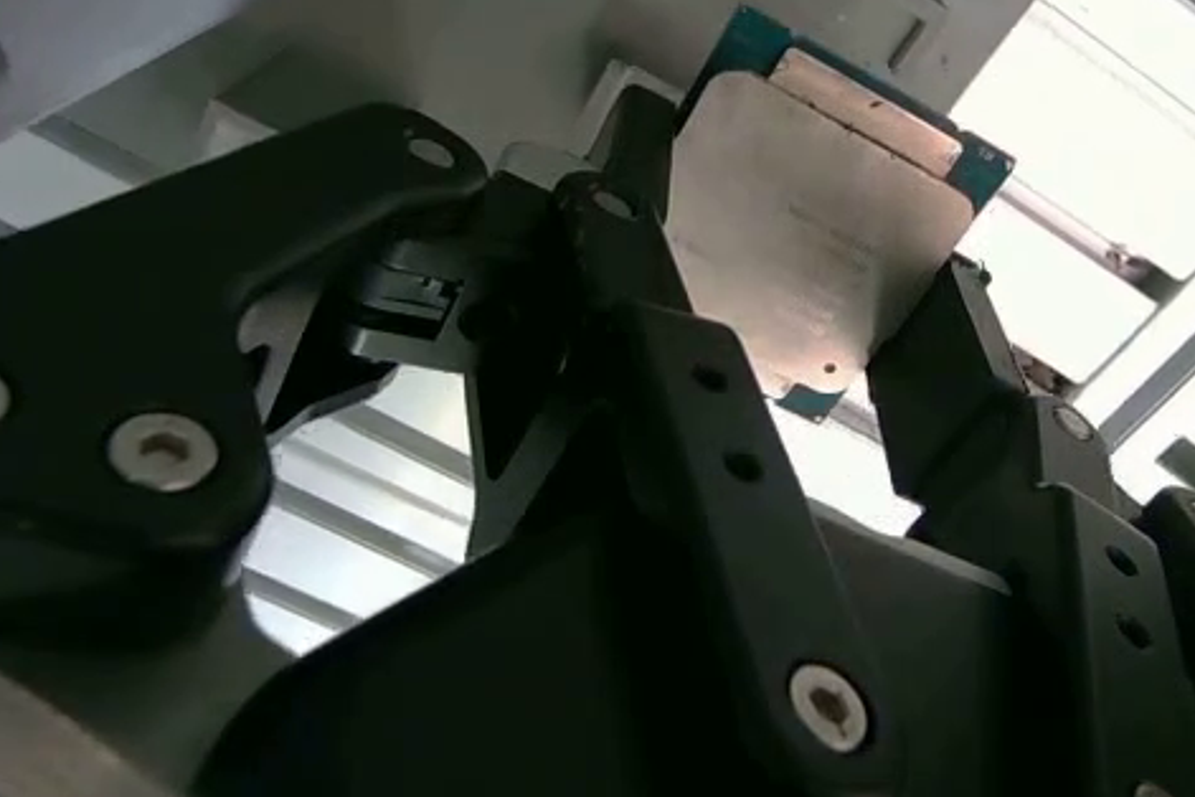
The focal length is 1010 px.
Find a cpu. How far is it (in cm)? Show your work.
Position in the image: (820, 209)
Edge pixels: (670, 147), (919, 294)
Span in pixels = sqrt((919 - 670)^2 + (294 - 147)^2) = 289 px
Real span: about 4.3 cm
Distance from the camera = focal length * real span / span in pixels = 1010 * 4.3 / 289 = 15.0 cm
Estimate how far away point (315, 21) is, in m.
0.23
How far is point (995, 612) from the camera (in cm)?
9.0
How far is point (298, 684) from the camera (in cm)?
6.1
